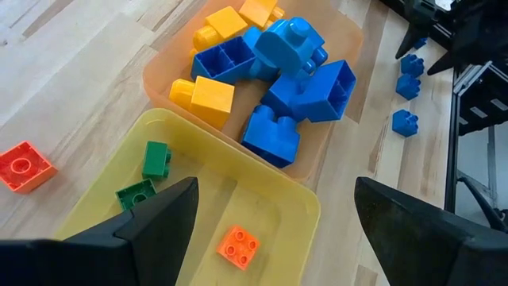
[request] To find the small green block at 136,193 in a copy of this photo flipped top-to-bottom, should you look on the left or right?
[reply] Left.
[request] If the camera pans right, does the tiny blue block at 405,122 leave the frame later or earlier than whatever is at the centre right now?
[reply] Later.
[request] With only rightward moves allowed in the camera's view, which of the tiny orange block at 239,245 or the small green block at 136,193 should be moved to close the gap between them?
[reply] The small green block.
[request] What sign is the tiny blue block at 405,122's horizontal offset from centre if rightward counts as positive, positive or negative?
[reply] Positive.
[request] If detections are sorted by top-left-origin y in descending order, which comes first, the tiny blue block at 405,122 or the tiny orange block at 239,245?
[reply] The tiny orange block.
